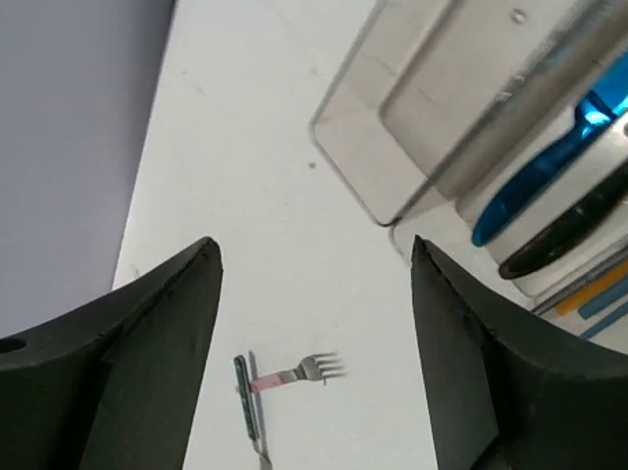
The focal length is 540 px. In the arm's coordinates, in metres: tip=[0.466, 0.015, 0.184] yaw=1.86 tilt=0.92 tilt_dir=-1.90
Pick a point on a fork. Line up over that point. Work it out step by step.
Fork: pixel (318, 366)
Where the gripper would land: (590, 129)
Offset right in the picture: about -0.199 m
Offset up in the picture: about -0.272 m
Picture right, in the arm's axes = (cos(yaw), sin(yaw)) = (cos(1.86), sin(1.86)) = (-0.285, 0.958)
Picture up, in the arm's axes = (-sin(yaw), cos(yaw)) = (-0.958, -0.285)
Move = offset right * picture right + offset up * picture up = -0.199 * (-0.285, 0.958) + (-0.272) * (-0.958, -0.285) = (0.317, -0.113) m
Target = tip + move = (0.466, 0.015) + (0.317, -0.113) = (0.783, -0.098) m
Distance to move = sqrt(0.317^2 + (-0.113)^2) = 0.337 m
Lined up before the move (within 0.02 m)? 0.337 >= 0.02, so no
